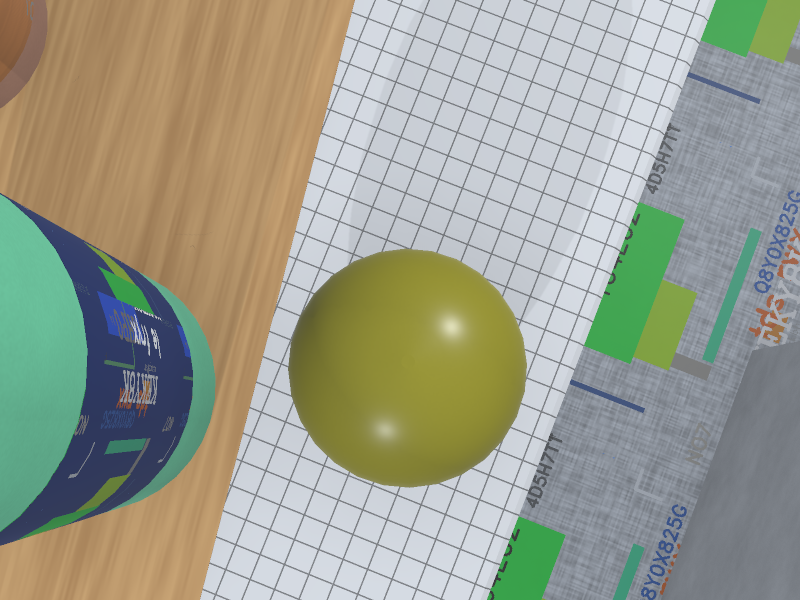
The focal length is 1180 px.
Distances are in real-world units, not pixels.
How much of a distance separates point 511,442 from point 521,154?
3.56 inches

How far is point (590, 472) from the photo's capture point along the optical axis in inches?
49.12

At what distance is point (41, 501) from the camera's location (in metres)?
0.220

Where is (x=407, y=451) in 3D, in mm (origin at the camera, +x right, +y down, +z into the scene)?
(2, 39, 306)

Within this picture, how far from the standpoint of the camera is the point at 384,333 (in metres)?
0.302

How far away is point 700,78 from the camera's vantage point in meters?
1.291

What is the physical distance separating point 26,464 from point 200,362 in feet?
0.485

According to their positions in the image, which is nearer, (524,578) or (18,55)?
(18,55)

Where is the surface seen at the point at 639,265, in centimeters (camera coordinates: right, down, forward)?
(25.7, -3.7, 127.0)

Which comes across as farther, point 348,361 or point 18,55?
point 18,55

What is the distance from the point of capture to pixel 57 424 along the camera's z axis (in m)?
0.203

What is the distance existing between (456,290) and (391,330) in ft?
0.072

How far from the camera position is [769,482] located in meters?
1.038

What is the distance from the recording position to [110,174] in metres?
0.372

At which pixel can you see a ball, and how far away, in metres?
(407, 368), 0.300 metres

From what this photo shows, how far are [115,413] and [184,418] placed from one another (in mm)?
78

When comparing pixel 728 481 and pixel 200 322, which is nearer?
pixel 200 322

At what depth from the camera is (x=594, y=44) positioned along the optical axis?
37.7 centimetres
